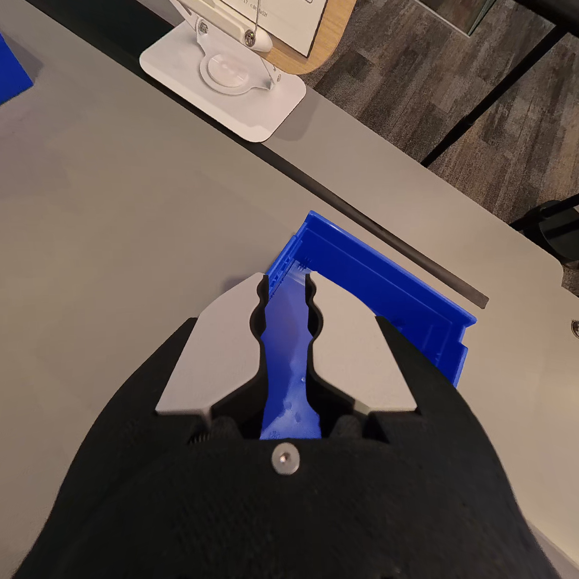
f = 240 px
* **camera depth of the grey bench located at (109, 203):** 31.3 centimetres
